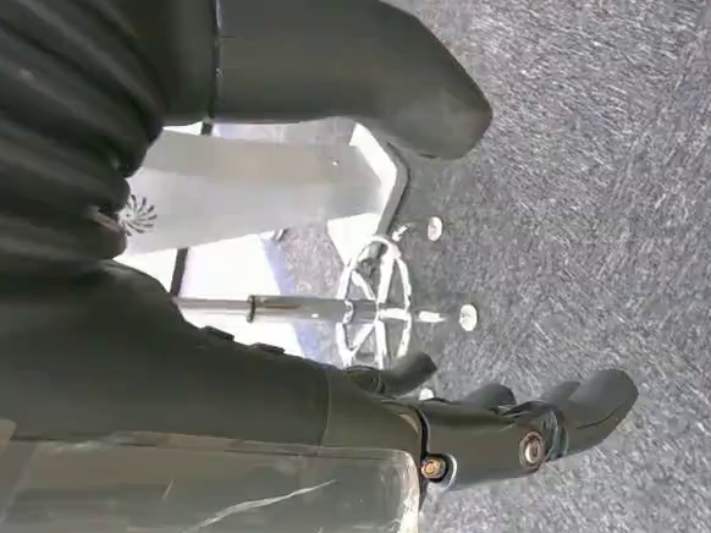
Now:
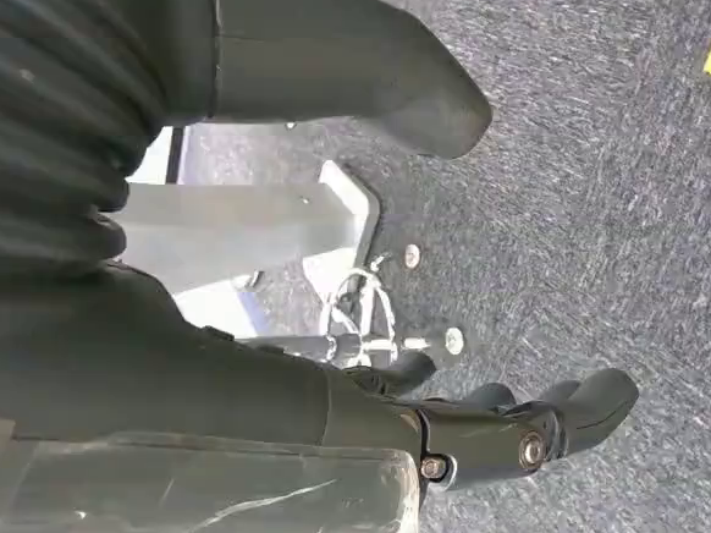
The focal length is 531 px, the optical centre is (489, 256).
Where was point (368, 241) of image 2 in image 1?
[393, 209]
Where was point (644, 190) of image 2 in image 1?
[673, 189]
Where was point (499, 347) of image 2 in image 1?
[511, 329]
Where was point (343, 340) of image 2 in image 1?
[360, 305]
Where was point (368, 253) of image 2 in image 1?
[391, 221]
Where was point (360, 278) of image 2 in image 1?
[382, 245]
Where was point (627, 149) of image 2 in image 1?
[660, 145]
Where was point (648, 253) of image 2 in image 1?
[669, 254]
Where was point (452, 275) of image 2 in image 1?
[472, 252]
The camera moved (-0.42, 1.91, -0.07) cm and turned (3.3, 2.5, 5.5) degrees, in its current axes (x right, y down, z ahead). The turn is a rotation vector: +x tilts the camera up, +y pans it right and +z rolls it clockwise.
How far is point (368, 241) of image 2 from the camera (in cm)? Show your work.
Match in image 1: (393, 209)
Lens distortion: small
Without the rotation = (393, 209) rotated by (-3.3, -2.5, -5.5) degrees = (367, 250)
Parallax in y = 250 - 241 = 9 px, too small to triangulate
Estimated depth ≈ 110.8 cm
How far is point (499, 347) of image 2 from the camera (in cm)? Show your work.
Match in image 1: (511, 329)
Lens distortion: small
Without the rotation = (511, 329) rotated by (-3.3, -2.5, -5.5) degrees = (496, 359)
Parallax in y = 359 - 347 = 12 px
Pixels from centre = 359 - 256 = 103 px
Depth = (focal length × move down - pixels from centre × move ahead) / parallax = (531 × 1.91 - 103 × (-0.07)) / 12 = (1014.21 - (-7.21)) / 12 = 1021.42 / 12 = 85.1 cm
